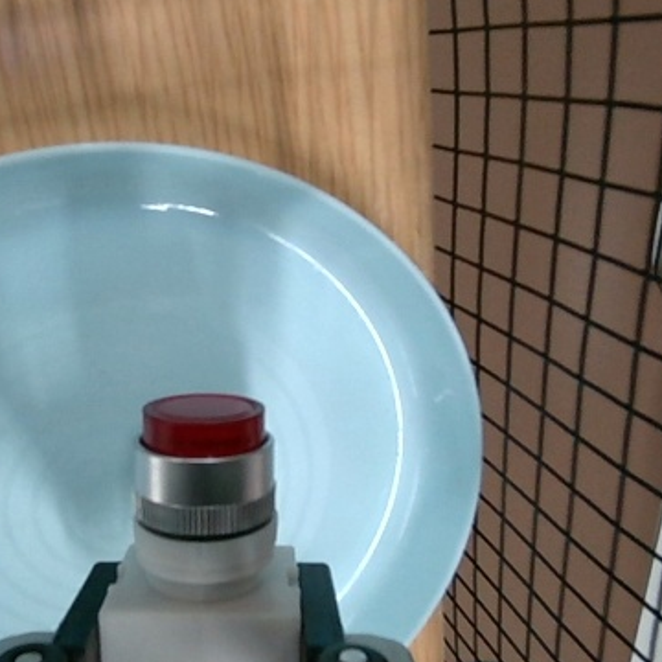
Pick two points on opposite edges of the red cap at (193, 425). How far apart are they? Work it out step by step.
Physical span ≈ 2.2 cm
Opposite edges: (144, 425), (263, 425)
Apparent span = 263 − 144 = 119 px
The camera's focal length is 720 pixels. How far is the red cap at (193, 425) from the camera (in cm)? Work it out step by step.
Depth = focal length × physical span ÷ apparent span = 720 × 2.2 ÷ 119 = 13.3 cm
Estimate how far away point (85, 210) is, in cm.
14.8
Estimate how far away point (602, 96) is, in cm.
35.1
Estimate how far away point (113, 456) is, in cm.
17.8
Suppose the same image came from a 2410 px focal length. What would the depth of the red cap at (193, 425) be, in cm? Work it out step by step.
Depth = focal length × physical span ÷ apparent span = 2410 × 2.2 ÷ 119 = 44.6 cm
